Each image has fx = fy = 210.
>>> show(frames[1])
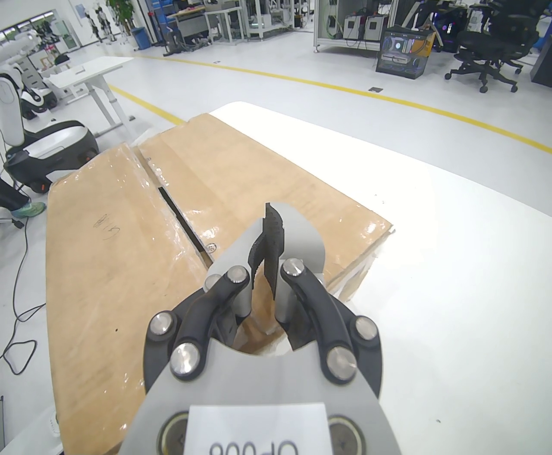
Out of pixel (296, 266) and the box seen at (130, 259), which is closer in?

pixel (296, 266)

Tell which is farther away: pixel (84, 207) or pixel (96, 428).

pixel (84, 207)

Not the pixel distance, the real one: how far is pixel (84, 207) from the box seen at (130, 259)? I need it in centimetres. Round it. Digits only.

10

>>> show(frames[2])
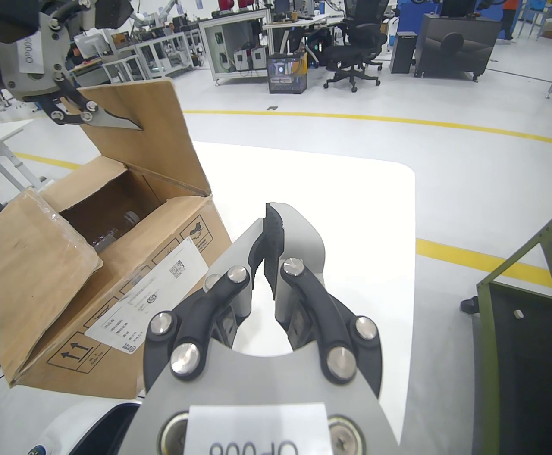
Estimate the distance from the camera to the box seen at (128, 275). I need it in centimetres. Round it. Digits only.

21

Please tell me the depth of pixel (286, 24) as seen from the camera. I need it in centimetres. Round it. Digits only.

227

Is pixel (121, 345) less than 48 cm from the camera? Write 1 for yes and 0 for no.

1

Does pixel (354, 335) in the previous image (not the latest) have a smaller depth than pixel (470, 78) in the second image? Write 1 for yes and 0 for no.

1

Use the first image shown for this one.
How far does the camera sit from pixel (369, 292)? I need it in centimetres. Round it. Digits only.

28

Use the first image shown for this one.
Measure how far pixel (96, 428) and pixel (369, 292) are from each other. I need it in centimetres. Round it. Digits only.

29

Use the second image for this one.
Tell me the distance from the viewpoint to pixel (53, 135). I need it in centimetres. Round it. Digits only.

295

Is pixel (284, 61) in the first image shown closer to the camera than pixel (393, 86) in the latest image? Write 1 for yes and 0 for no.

0

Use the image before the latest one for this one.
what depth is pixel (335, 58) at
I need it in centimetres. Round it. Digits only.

268

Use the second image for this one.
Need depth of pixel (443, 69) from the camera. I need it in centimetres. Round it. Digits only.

244

